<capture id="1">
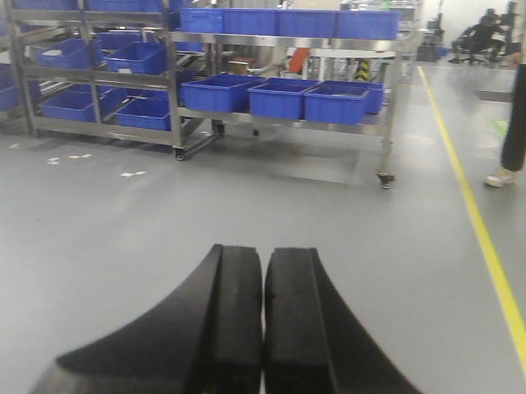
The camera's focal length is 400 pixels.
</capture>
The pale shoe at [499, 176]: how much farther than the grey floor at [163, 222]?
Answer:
About 52 centimetres
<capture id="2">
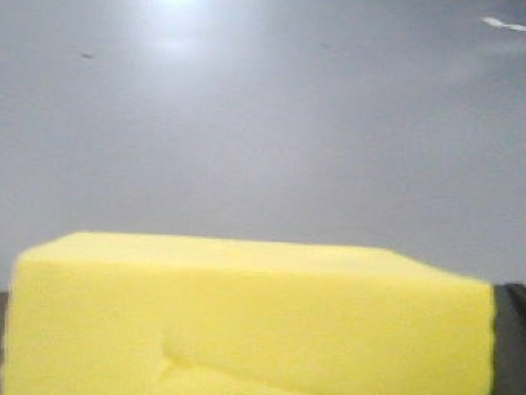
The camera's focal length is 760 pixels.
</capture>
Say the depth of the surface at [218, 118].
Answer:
About 198 centimetres
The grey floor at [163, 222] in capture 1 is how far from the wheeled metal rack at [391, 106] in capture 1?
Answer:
About 144 centimetres
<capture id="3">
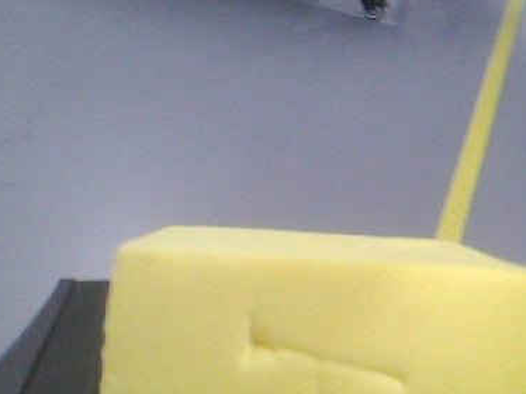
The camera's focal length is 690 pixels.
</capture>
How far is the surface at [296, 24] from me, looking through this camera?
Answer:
About 231 centimetres
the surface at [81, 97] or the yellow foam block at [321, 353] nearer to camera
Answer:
The yellow foam block at [321, 353]
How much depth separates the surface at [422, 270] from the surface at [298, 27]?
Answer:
About 220 centimetres
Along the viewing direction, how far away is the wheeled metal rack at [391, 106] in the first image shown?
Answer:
About 237 centimetres
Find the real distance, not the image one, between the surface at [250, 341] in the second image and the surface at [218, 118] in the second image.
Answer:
About 191 centimetres
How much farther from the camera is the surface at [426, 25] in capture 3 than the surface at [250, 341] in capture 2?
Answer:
227 centimetres
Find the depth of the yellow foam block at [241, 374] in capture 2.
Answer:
About 8 centimetres
